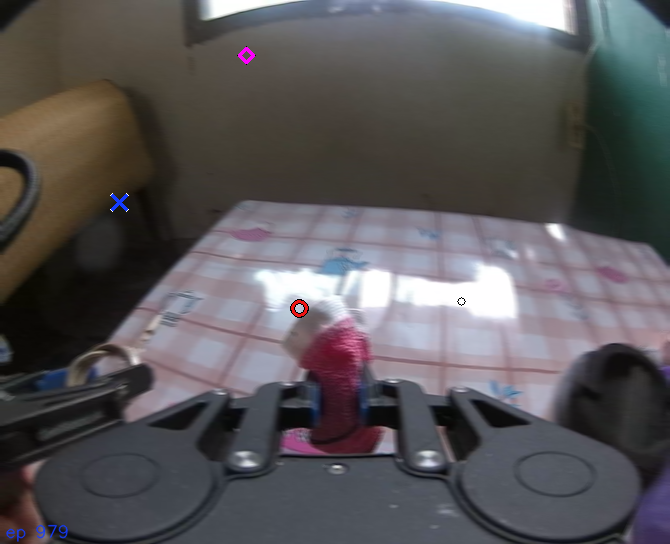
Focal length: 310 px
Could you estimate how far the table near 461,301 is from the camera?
30.4 cm

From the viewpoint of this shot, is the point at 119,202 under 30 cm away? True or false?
false

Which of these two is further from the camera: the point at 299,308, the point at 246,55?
the point at 246,55

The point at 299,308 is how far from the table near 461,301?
16.6 cm

